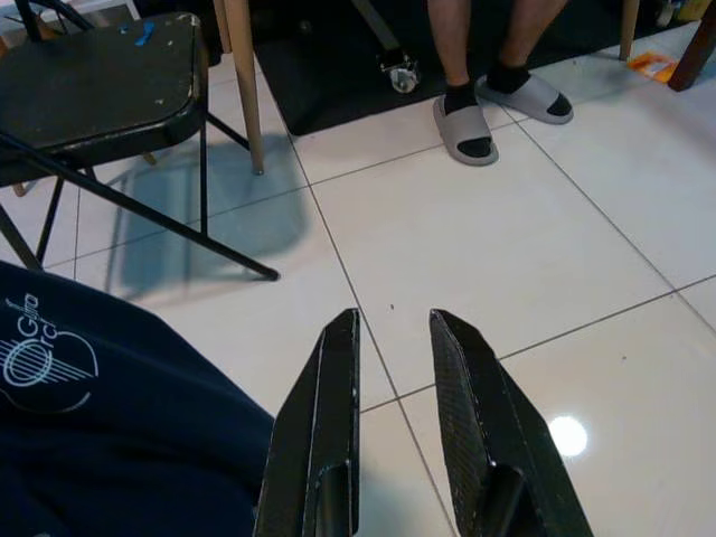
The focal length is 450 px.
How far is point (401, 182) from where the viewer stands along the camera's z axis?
106.8cm

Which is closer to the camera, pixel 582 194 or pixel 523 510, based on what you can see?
pixel 523 510

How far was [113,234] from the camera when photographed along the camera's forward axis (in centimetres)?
104.6

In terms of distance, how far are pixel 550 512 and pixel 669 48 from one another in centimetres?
160.5

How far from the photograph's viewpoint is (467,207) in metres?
1.01

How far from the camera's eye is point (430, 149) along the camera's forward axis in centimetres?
112.6

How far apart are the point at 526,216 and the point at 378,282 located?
35.8 centimetres

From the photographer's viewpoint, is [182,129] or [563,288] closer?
[182,129]

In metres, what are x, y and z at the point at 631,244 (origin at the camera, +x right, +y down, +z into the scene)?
(0.558, -0.038, 0.922)

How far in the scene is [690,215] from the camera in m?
0.95

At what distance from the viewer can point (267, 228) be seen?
1.02 meters

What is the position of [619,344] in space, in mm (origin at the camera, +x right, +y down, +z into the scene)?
(468, 145, 809)

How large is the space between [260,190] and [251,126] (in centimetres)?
15.1

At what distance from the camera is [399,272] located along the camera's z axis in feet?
3.05

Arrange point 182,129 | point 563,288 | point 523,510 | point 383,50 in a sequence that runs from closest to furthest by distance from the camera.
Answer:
point 523,510 < point 182,129 < point 563,288 < point 383,50

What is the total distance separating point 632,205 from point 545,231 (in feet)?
0.68

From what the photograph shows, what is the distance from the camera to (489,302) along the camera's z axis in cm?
87.6

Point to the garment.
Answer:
(113, 414)
